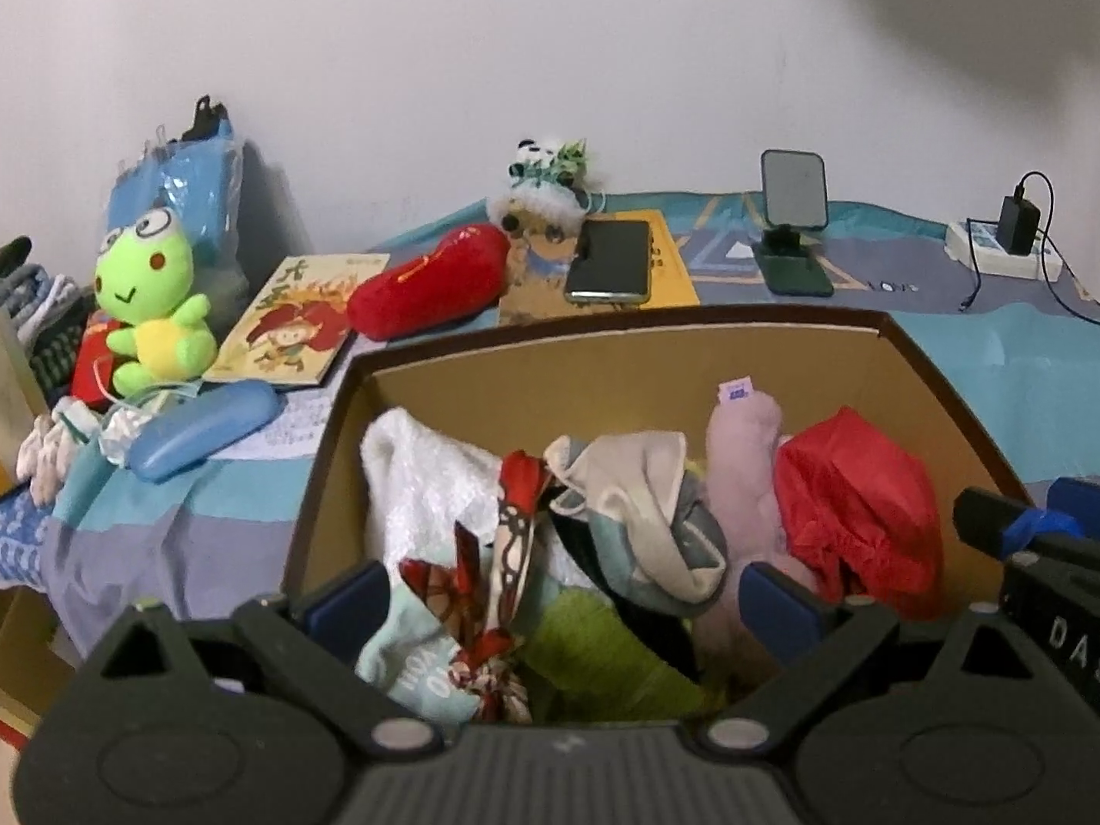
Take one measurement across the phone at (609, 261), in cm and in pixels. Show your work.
True span ≈ 7.8 cm
Opposite edges: (570, 261), (653, 263)
Apparent span = √((653 - 570)² + (263 - 261)²) = 83 px
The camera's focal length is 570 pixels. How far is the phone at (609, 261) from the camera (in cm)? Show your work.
Depth = focal length × true span / apparent span = 570 × 7.8 / 83 = 53.6 cm
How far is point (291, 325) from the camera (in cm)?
50.0
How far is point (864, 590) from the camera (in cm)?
22.4
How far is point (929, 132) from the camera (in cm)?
50.9
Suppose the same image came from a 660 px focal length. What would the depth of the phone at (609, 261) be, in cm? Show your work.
Depth = focal length × true span / apparent span = 660 × 7.8 / 83 = 62.0 cm
